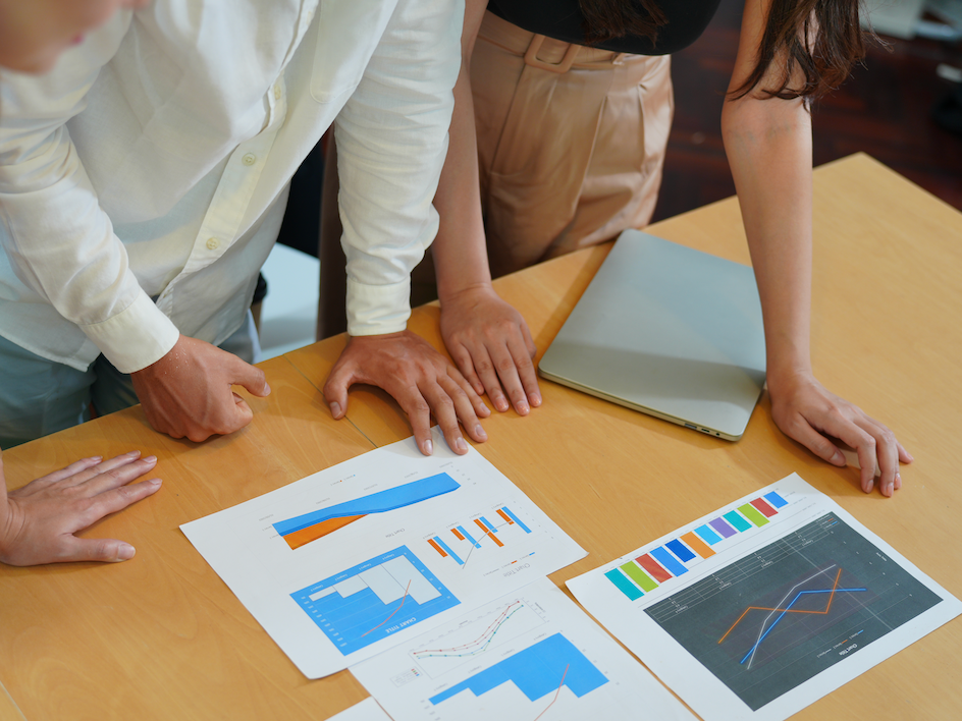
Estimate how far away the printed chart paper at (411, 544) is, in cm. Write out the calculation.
Edge pixels: (182, 526), (583, 554)
Actual span: about 39.7 cm
Span in the image = sqrt((583 - 182)^2 + (554 - 526)^2) = 402 px
Focal length: about 1000 px
Distance = focal length * actual span / span in the image = 1000 * 39.7 / 402 = 98.8 cm
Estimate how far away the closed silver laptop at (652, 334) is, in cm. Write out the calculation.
Edge pixels: (567, 318), (765, 385)
Actual span: about 26.4 cm
Span in the image = sqrt((765 - 567)^2 + (385 - 318)^2) = 209 px
Distance = focal length * actual span / span in the image = 1000 * 26.4 / 209 = 126.3 cm
